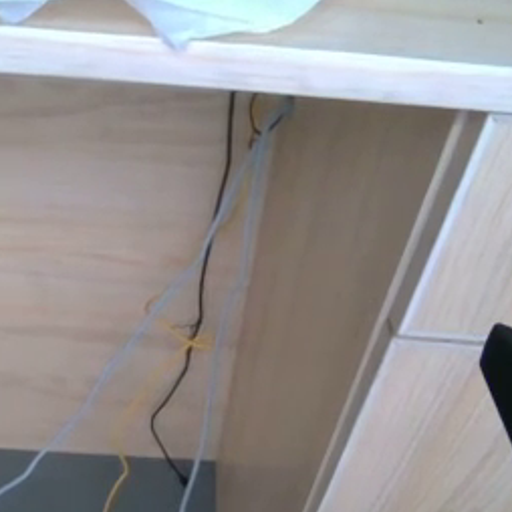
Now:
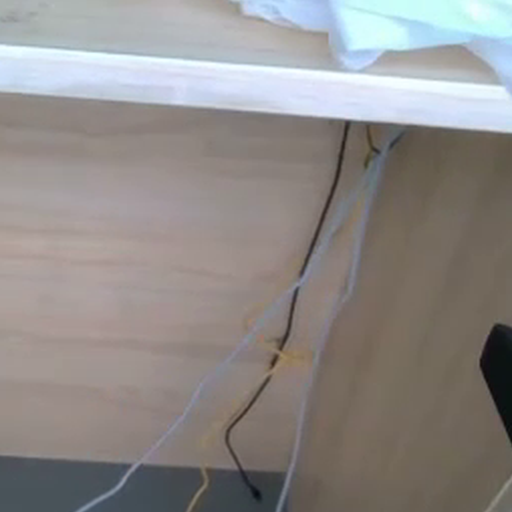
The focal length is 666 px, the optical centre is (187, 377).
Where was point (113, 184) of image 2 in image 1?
[9, 169]
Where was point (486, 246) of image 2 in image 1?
[322, 221]
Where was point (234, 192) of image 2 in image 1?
[129, 176]
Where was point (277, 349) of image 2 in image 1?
[188, 335]
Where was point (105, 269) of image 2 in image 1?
[12, 254]
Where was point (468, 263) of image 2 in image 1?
[313, 238]
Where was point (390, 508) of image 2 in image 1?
[265, 488]
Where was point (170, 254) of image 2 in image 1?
[74, 240]
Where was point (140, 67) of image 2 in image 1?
out of view
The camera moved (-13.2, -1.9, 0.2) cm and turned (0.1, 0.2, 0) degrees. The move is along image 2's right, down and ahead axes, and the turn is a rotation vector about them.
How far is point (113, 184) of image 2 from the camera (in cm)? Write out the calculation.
In image 1: (9, 169)
Lens distortion: small
With the camera's turn undone = (9, 169) rotated by (-0.1, -0.2, 0) degrees = (7, 170)
Disparity in x = 7 - 113 = -106 px
Pixels from centre = 7 - 187 = -180 px
Depth = (focal length * move right - pixels from centre * move ahead) / disparity = (666 * (-13.2) - (-180) * 0.2) / (-106) = (-8791.2 - (-36)) / (-106) = -8755.2 / (-106) = 82.6 cm
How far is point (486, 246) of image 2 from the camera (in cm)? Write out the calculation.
In image 1: (322, 221)
Lens distortion: small
With the camera's turn undone = (322, 221) rotated by (-0.1, -0.2, 0) degrees = (320, 222)
Disparity in x = 320 - 486 = -166 px
Pixels from centre = 320 - 187 = 133 px
Depth = (focal length * move right - pixels from centre * move ahead) / disparity = (666 * (-13.2) - 133 * 0.2) / (-166) = (-8791.2 - 26.6) / (-166) = -8817.8 / (-166) = 53.1 cm
